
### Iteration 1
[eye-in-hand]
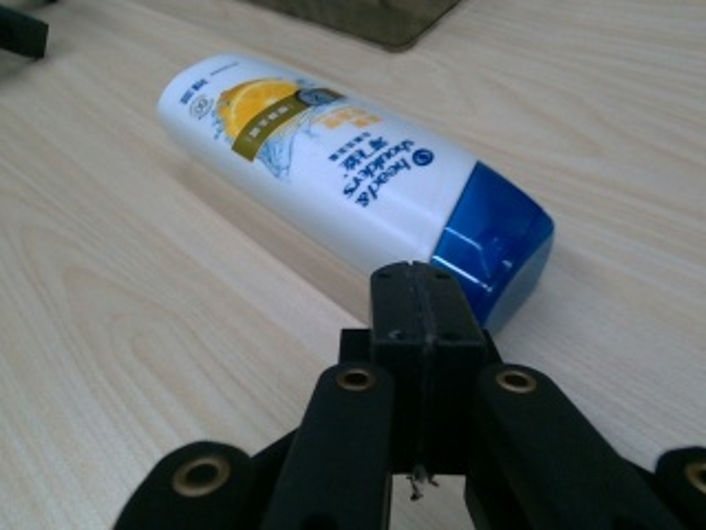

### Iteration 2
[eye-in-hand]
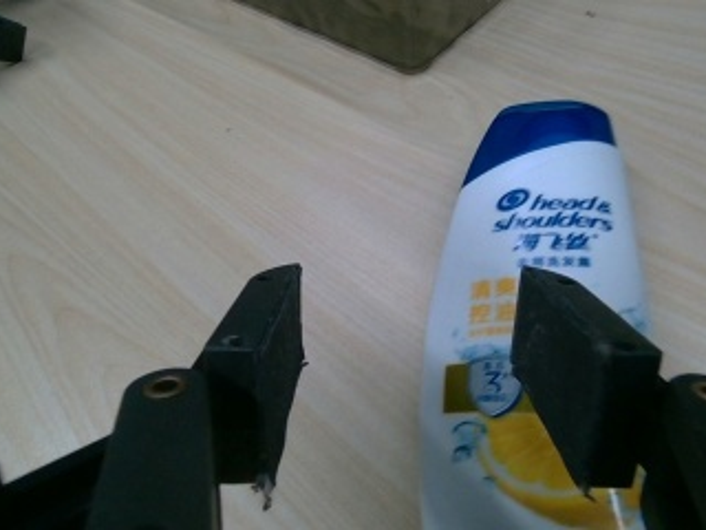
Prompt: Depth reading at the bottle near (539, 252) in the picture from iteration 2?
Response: approximately 13.1 cm

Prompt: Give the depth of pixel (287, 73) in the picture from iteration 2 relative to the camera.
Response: approximately 24.9 cm

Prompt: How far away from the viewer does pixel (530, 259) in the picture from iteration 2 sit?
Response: approximately 13.1 cm

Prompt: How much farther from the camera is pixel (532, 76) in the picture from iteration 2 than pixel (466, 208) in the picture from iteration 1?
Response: 8.5 cm

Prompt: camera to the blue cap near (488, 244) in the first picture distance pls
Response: approximately 13.2 cm

